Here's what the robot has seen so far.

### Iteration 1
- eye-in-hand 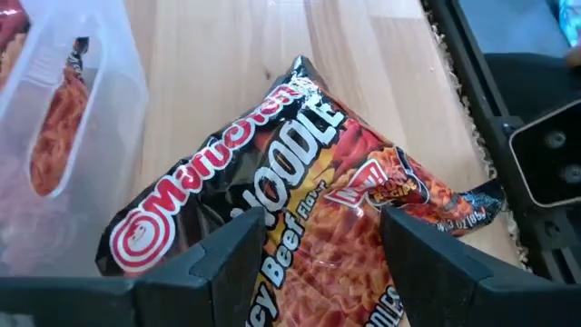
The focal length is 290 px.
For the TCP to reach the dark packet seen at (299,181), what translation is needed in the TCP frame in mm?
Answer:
Left by 8 mm; up by 12 mm; forward by 5 mm

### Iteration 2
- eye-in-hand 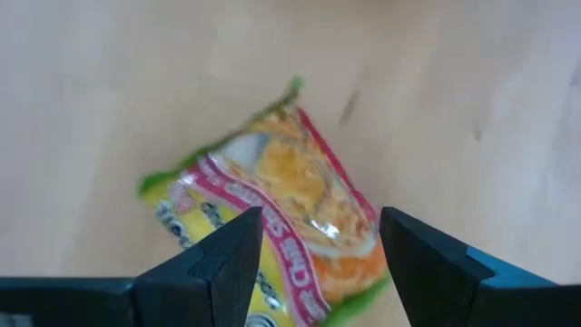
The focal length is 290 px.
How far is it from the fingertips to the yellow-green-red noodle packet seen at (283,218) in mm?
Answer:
Approximately 48 mm
